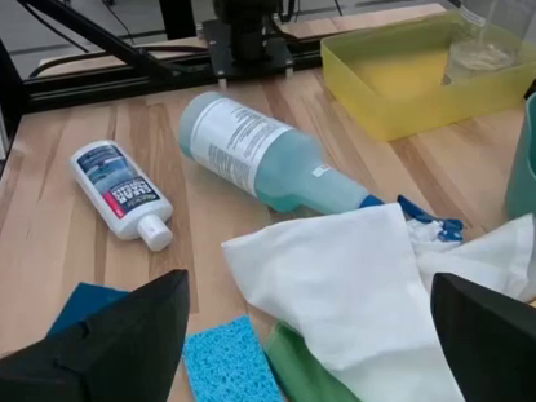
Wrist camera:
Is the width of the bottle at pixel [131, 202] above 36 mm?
yes

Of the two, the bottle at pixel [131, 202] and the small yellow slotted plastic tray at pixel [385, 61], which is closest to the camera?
the bottle

